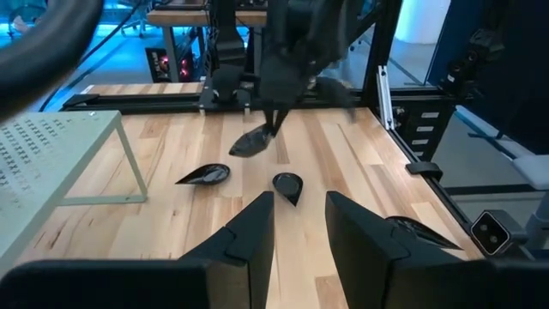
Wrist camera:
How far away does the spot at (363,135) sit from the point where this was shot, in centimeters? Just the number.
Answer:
60.6
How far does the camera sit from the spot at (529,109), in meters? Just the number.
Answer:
1.917
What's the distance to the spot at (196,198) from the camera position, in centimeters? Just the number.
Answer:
44.4
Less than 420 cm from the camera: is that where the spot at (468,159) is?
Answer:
Yep
